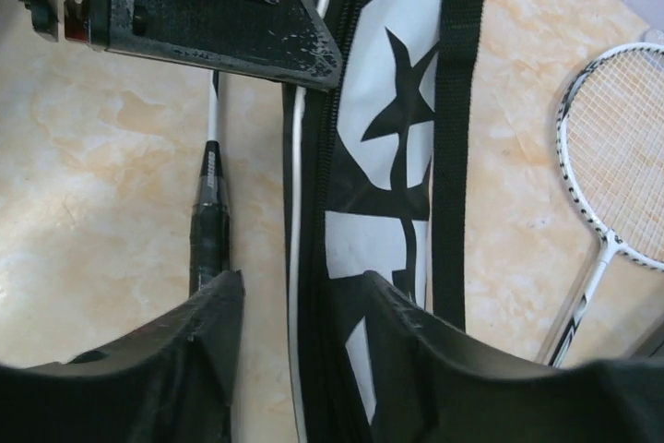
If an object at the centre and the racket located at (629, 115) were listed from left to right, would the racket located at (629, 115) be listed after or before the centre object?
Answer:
after
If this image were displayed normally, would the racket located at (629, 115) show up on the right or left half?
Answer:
right
